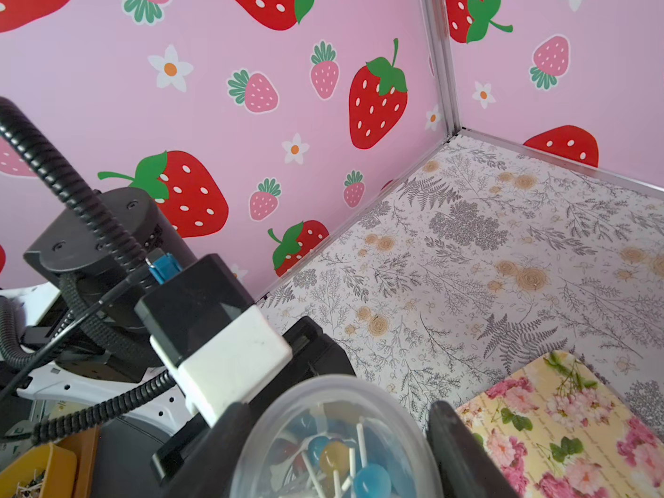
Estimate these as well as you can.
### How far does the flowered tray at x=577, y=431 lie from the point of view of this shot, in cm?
38.2

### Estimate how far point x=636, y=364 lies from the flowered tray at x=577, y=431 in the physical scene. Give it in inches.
4.5

